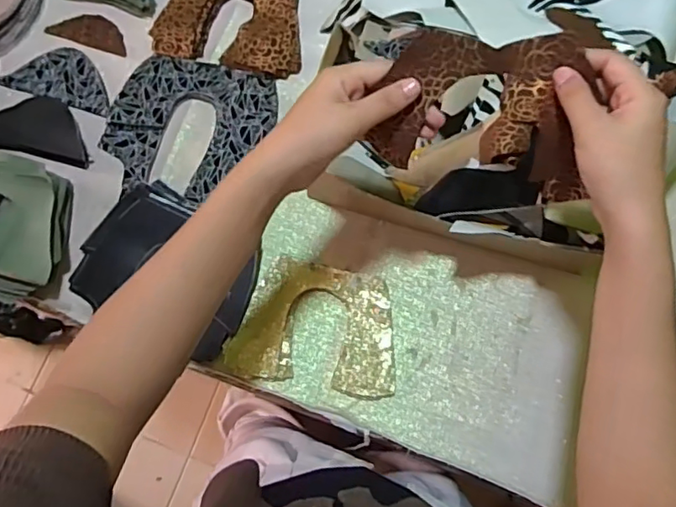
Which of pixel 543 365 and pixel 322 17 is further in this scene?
pixel 322 17

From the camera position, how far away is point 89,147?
0.669 m

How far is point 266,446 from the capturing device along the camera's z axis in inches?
24.90

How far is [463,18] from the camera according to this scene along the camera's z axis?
0.600 metres

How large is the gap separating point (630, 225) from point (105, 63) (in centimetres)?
61.7

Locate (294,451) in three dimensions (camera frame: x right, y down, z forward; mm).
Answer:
(-47, 212, 618)

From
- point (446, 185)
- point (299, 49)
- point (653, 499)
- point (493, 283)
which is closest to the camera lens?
point (653, 499)

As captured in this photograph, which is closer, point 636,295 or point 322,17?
point 636,295

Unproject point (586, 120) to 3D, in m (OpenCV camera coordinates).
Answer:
(0.154, -0.083, 0.354)

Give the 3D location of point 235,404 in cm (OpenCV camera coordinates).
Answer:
(-21.9, 32.2, 123.2)

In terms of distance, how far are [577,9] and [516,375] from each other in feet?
1.286

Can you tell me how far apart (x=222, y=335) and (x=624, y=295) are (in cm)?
39.2

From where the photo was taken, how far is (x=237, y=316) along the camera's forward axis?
609 millimetres

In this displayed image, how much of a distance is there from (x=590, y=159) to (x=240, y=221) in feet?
0.745

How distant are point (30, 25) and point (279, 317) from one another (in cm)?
48.8

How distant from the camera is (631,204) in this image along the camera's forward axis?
0.344 m

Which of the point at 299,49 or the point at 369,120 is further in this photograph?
the point at 299,49

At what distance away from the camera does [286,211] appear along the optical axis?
25.54 inches

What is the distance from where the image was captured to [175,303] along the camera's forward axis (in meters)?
0.372

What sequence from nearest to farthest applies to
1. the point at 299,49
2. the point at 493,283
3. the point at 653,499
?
the point at 653,499 → the point at 493,283 → the point at 299,49

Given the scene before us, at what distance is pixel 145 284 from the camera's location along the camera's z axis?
0.370m

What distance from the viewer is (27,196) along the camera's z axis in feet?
1.988

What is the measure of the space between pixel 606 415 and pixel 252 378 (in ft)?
1.148
